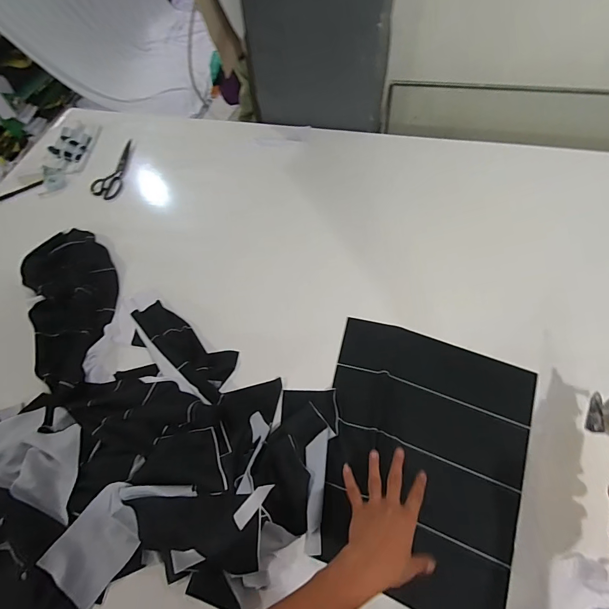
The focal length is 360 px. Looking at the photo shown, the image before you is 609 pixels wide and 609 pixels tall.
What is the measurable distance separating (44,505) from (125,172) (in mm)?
808

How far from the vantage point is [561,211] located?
3.558 ft

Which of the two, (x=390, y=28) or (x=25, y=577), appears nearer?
(x=25, y=577)

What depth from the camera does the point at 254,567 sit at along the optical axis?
0.500 m

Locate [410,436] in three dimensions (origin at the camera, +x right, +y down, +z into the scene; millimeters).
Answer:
(173, 217, 593)

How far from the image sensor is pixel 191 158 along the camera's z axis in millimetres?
1027

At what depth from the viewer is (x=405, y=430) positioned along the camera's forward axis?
0.598 meters

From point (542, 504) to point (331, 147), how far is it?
933mm

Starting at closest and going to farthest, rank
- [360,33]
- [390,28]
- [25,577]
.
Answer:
[25,577], [360,33], [390,28]

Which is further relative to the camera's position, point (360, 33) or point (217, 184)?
point (217, 184)

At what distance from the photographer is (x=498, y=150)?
1.025 metres

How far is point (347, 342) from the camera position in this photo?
0.687 m

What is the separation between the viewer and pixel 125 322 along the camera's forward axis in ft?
2.424

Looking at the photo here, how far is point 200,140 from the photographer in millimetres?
1041

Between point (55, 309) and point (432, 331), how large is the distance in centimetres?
74.0

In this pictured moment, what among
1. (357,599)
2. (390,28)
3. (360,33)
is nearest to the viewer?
(357,599)

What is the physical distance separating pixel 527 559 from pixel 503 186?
36.91 inches

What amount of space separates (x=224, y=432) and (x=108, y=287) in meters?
0.431

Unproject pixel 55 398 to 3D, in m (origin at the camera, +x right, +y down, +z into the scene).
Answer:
(-0.450, 0.170, 0.655)

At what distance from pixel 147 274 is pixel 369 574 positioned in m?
0.712

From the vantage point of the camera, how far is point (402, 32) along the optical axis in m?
0.968

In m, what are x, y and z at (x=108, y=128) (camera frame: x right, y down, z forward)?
(-0.606, -0.544, 1.119)

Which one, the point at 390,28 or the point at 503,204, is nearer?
the point at 390,28
